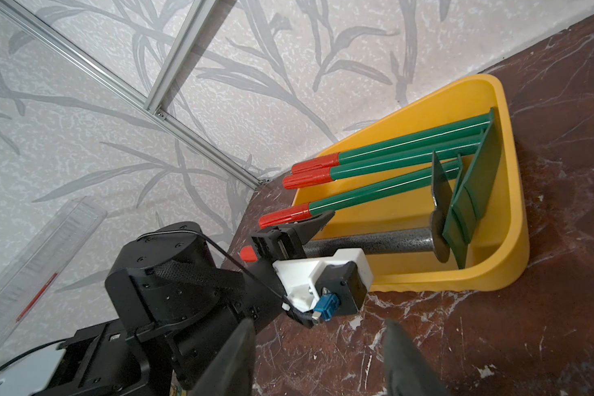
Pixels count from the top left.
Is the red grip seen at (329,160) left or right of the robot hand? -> right
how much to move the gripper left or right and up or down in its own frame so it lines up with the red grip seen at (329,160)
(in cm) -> 1.9 cm right and 10.5 cm down
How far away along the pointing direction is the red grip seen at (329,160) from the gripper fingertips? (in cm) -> ~37.8 cm
